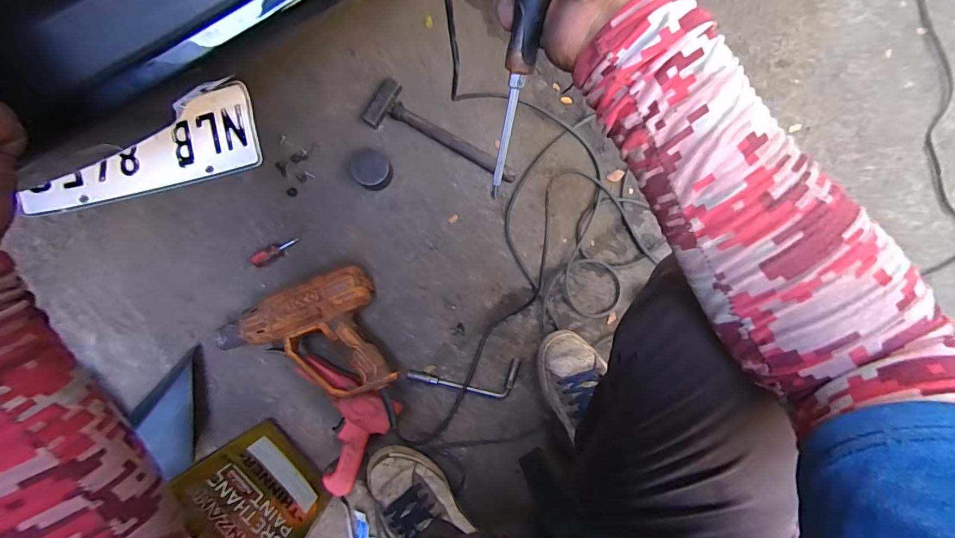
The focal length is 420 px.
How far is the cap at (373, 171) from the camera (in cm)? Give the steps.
Edge pixels: (347, 169), (393, 169)
True span across the line of sight ≈ 7.3 cm
Span in the image = 393 - 347 = 46 px
Depth = focal length × true span / span in the image = 420 × 7.3 / 46 = 66.7 cm
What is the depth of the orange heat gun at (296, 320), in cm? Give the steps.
Edge pixels: (217, 343), (373, 298)
True span across the line of sight ≈ 24.2 cm
Span in the image = √((373 - 217)² + (343 - 298)²) = 162 px
Depth = focal length × true span / span in the image = 420 × 24.2 / 162 = 62.7 cm
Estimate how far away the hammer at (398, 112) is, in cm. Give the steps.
Edge pixels: (371, 95), (493, 171)
True span across the line of sight ≈ 23.1 cm
Span in the image = √((493 - 371)² + (171 - 95)²) = 144 px
Depth = focal length × true span / span in the image = 420 × 23.1 / 144 = 67.4 cm
